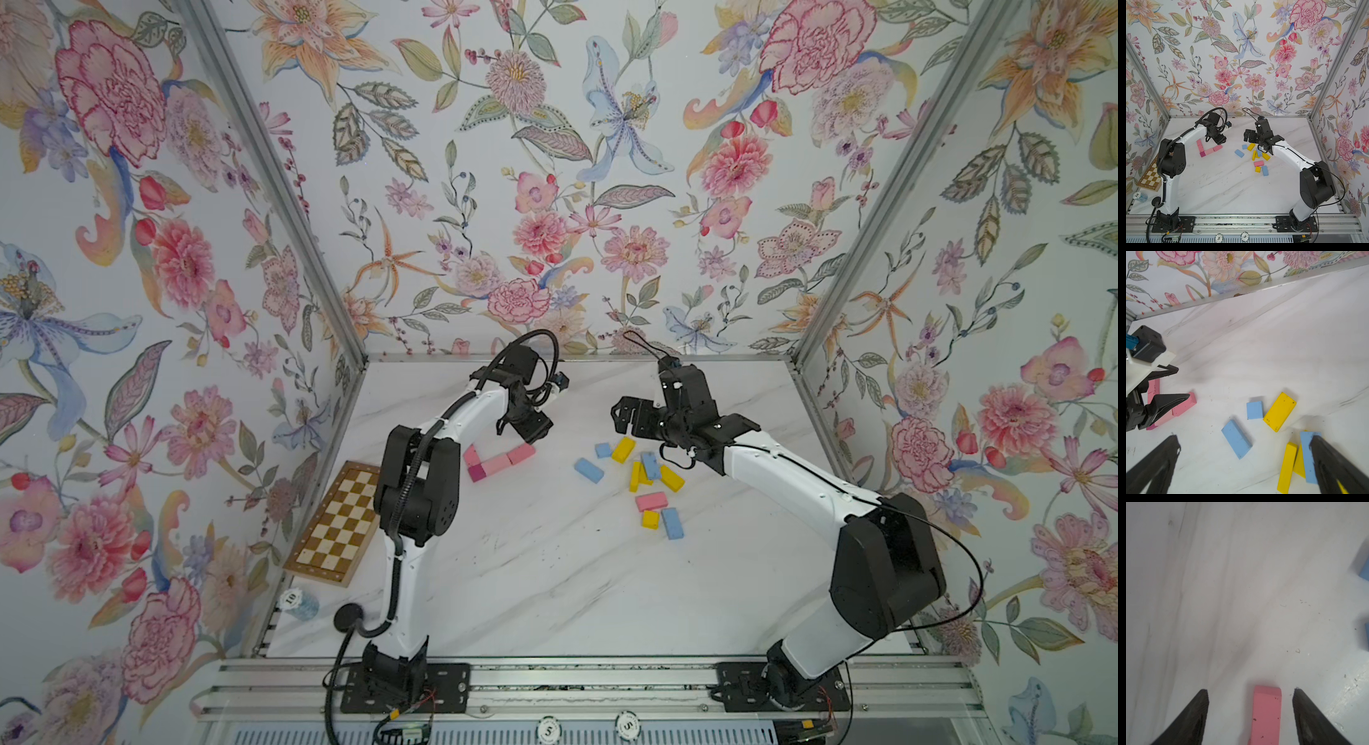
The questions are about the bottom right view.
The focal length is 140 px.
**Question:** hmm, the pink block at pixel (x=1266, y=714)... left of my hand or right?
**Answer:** Looks like right.

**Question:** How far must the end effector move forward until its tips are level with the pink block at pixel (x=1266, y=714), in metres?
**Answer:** 0.021 m more.

